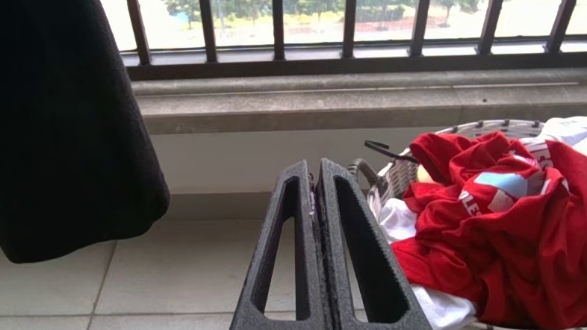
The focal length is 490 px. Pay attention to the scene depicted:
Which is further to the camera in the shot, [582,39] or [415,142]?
[582,39]

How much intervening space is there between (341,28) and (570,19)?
431mm

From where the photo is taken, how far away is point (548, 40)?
36.52 inches

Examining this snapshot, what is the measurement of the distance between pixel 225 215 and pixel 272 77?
1.034 feet

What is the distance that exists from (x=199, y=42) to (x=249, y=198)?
1.066 ft

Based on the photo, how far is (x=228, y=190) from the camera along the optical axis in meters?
0.998

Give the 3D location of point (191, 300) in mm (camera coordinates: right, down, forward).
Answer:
(-192, 253, 884)

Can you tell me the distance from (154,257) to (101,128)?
0.733 m

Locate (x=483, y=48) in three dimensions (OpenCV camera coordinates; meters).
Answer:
(0.341, -0.210, 0.912)

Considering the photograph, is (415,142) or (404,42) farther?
(404,42)

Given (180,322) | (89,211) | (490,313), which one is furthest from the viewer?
(180,322)

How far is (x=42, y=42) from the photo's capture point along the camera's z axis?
251mm

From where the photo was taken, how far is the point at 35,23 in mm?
247

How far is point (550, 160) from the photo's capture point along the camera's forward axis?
1.751 ft

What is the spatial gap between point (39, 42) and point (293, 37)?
72.3cm

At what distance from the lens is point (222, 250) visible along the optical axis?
973 millimetres

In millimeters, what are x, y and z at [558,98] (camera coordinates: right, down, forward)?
(468, -116, 893)

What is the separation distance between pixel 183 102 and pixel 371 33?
374mm

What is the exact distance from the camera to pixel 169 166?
959 millimetres

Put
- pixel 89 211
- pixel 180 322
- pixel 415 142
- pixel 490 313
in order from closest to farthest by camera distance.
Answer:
pixel 89 211 → pixel 490 313 → pixel 415 142 → pixel 180 322

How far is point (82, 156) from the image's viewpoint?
11.21 inches

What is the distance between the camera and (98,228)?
0.312 metres
